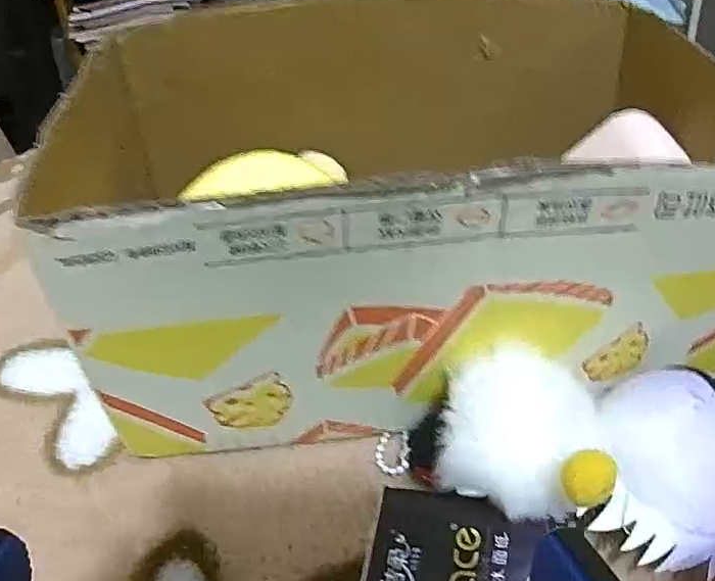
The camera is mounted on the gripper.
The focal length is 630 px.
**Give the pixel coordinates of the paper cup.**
not found

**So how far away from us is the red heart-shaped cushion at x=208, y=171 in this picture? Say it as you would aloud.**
red heart-shaped cushion not found

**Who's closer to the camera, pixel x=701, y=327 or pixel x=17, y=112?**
pixel x=701, y=327

